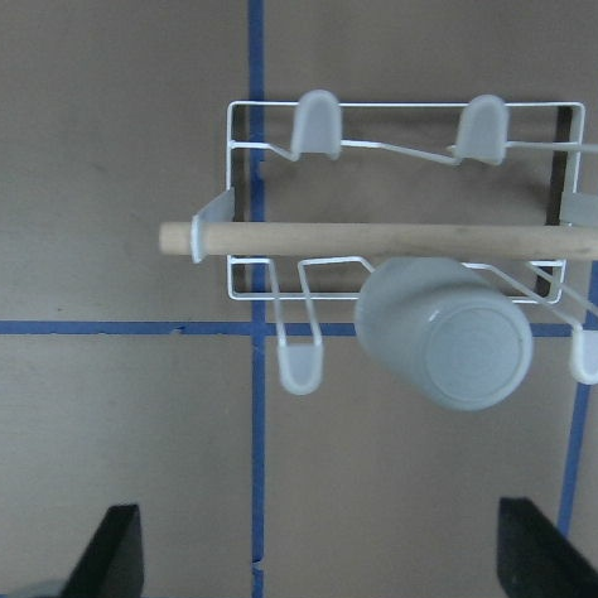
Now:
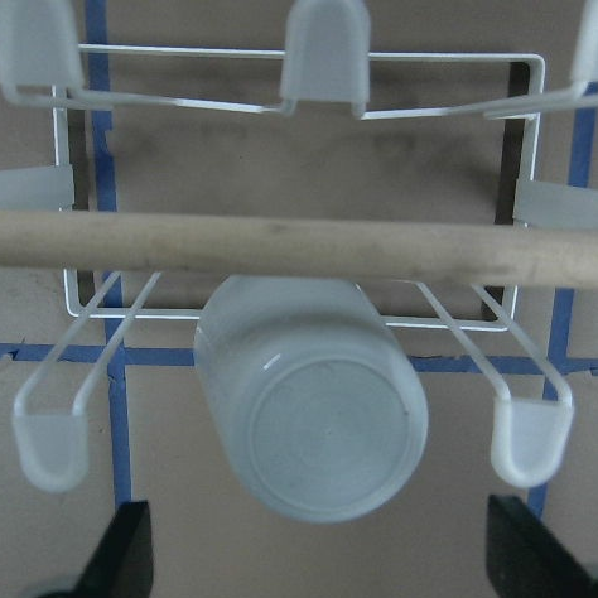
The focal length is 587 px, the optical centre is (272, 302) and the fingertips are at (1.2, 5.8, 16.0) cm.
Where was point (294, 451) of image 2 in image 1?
[452, 364]
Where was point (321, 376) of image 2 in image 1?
[470, 318]
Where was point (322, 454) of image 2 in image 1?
[469, 366]
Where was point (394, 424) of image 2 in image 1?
[513, 347]
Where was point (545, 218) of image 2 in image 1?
[586, 219]
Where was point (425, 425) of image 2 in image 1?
[531, 348]
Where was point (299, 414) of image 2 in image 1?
[456, 341]
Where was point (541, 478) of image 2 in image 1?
out of view
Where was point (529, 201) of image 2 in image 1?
[573, 207]
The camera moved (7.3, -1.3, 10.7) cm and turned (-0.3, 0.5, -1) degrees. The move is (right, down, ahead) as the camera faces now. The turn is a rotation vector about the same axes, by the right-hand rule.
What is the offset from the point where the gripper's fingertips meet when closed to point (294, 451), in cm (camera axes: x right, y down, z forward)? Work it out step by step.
In image 1: (452, 364)
Lens distortion: small
Corrected for the turn = (452, 364) rotated by (0.3, -0.5, 1) degrees = (445, 364)
Disparity in x = 445 - 294 = 151 px
Pixels from centre = 445 - 272 = 173 px
Depth = (focal length × move right - pixels from centre × move ahead) / disparity = (587 × 7.3 - 173 × 10.7) / 151 = (4285.1 - 1851.1) / 151 = 2434 / 151 = 16.1 cm
Right of the camera = (x - centre x) × depth / focal length = (294 - 272) × 16.1 / 587 = 0.6 cm
Down from the camera = (y - centre y) × depth / focal length = (451 - 302) × 16.1 / 587 = 4.1 cm
From the fingertips = (right, down, depth) - fingertips = (0.6, 4.1, 16.1) - (1.2, 5.8, 16.0) = (-0.6, -1.7, 0.1) cm
Would the fingertips close on that exact spot? maybe
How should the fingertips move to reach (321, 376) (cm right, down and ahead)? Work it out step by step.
In image 1: (470, 318)
Lens distortion: small
Corrected for the turn = (470, 318) rotated by (0.3, -0.5, 1) degrees = (464, 318)
Disparity in x = 464 - 321 = 143 px
Pixels from centre = 464 - 272 = 192 px
Depth = (focal length × move right - pixels from centre × move ahead) / disparity = (587 × 7.3 - 192 × 10.7) / 143 = (4285.1 - 2054.4) / 143 = 2230.7 / 143 = 15.6 cm
Right of the camera = (x - centre x) × depth / focal length = (321 - 272) × 15.6 / 587 = 1.3 cm
Down from the camera = (y - centre y) × depth / focal length = (376 - 302) × 15.6 / 587 = 2.0 cm
From the fingertips = (right, down, depth) - fingertips = (1.3, 2.0, 15.6) - (1.2, 5.8, 16.0) = (0.1, -3.8, -0.4) cm
Would the fingertips close on that exact spot? no
